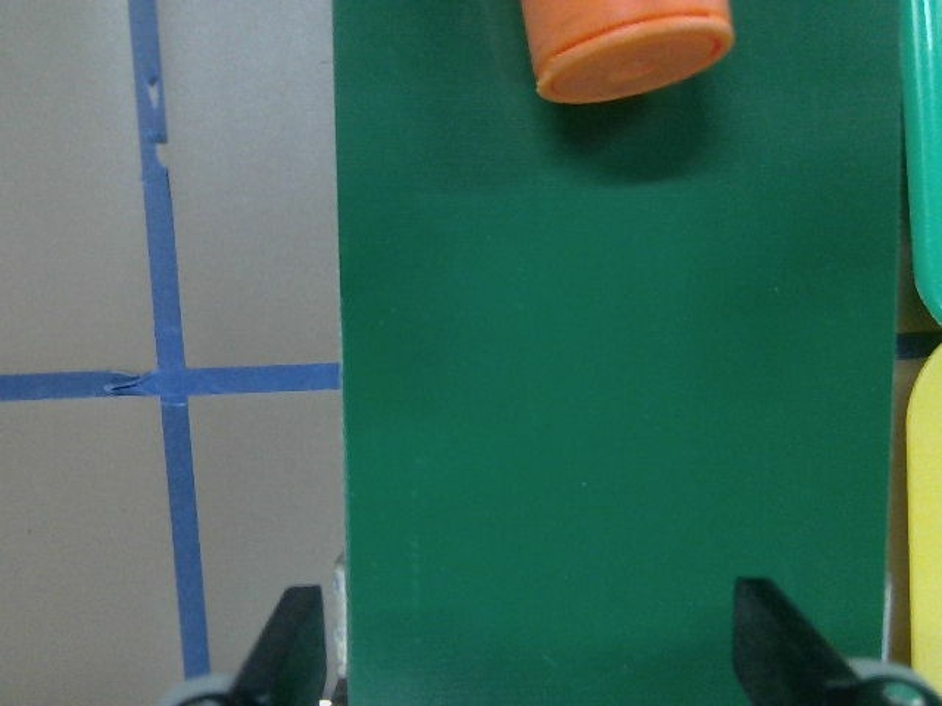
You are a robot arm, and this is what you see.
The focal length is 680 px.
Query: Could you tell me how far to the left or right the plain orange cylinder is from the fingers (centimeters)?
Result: right: 1.5
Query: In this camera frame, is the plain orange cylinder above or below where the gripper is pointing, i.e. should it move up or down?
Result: up
